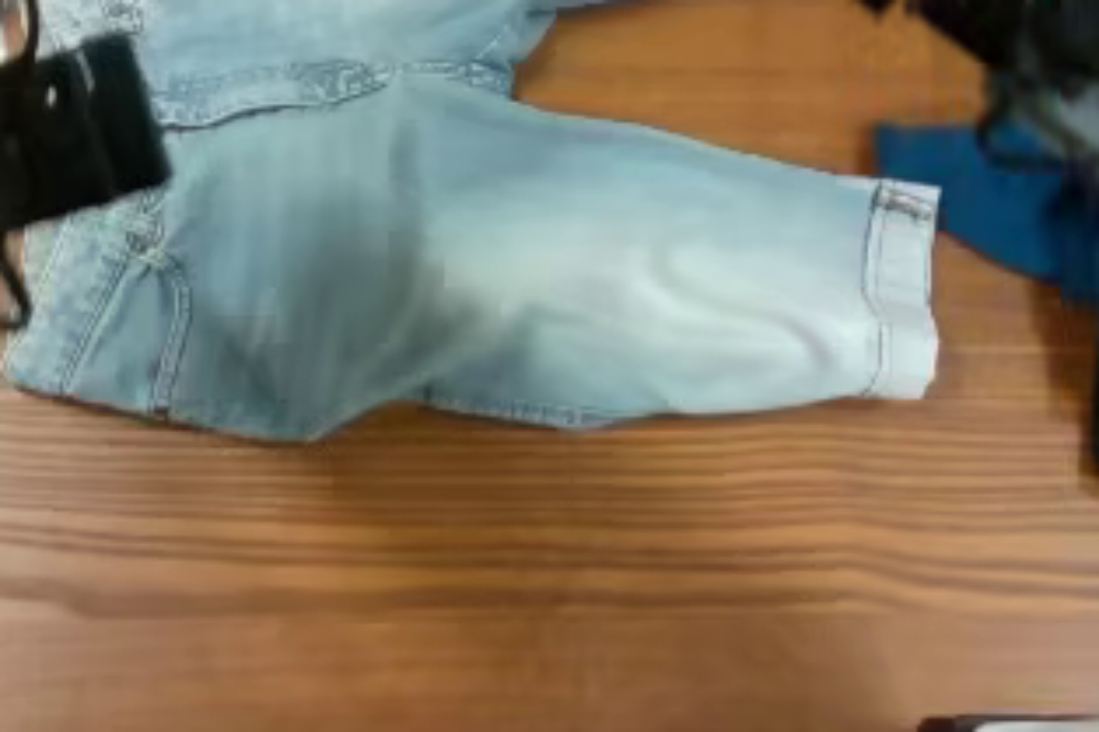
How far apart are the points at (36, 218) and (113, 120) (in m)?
0.051
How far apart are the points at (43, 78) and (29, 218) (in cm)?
5.8
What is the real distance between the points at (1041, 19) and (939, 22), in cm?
4.7
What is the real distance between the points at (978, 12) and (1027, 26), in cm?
3.3
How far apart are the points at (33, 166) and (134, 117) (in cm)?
5.0
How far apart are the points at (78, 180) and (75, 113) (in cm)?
2.7
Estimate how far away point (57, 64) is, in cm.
63.7
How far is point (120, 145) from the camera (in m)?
0.664
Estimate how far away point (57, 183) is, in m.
0.649
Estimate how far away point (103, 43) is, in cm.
66.1
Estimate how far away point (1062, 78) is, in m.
0.619
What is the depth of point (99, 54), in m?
0.662
